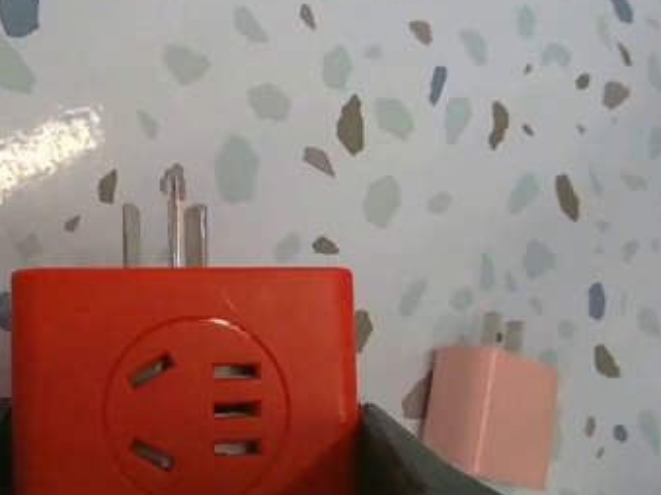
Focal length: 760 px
I'm wondering how far the spot at pixel <539, 26> is from the spot at pixel <517, 458>.
A) 9.5 centimetres
B) 17.9 centimetres
C) 33.7 centimetres
D) 63.6 centimetres
B) 17.9 centimetres
Given the spot at pixel <139, 320> and the spot at pixel <517, 458>, return the one closer to the camera.
A) the spot at pixel <517, 458>
B) the spot at pixel <139, 320>
B) the spot at pixel <139, 320>
Estimate how far from the lens the spot at pixel <39, 250> is.
A) 5.3 centimetres
B) 8.1 centimetres
C) 12.5 centimetres
D) 19.2 centimetres
D) 19.2 centimetres
What's the as-the-crow-flies distance from the spot at pixel <283, 345> to the spot at pixel <511, 388>?
A) 3.2 centimetres
B) 1.5 centimetres
C) 7.0 centimetres
D) 14.9 centimetres
D) 14.9 centimetres
closer to camera: the spot at pixel <539, 26> or the spot at pixel <283, 345>?
A) the spot at pixel <539, 26>
B) the spot at pixel <283, 345>
B) the spot at pixel <283, 345>
Guess how far the spot at pixel <484, 258> is from the lens.
A) 7.8 centimetres
B) 4.0 centimetres
C) 15.2 centimetres
D) 29.6 centimetres
D) 29.6 centimetres
How far is it from the spot at pixel <484, 258> over to the spot at pixel <139, 320>?
A) 32.2 centimetres
B) 19.6 centimetres
B) 19.6 centimetres
